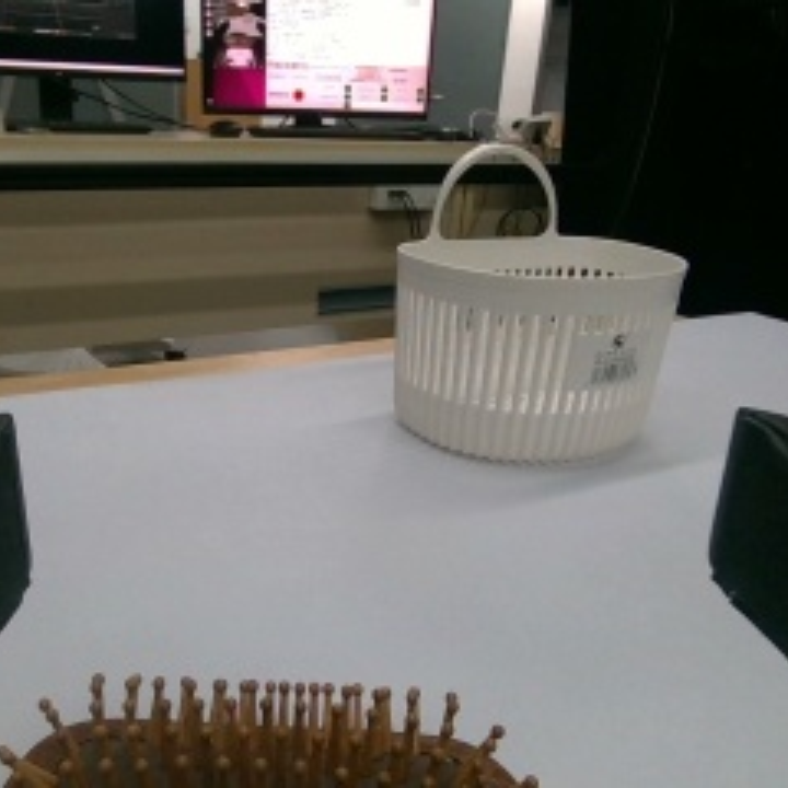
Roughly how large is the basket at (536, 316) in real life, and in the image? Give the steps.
Physical size: about 14.1 cm
Opposite edges: (398, 275), (661, 346)
Size in pixels = sqrt((661 - 398)^2 + (346 - 275)^2) = 272 px
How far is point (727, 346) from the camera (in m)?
0.60
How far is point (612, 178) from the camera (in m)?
1.49
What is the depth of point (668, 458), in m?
0.39
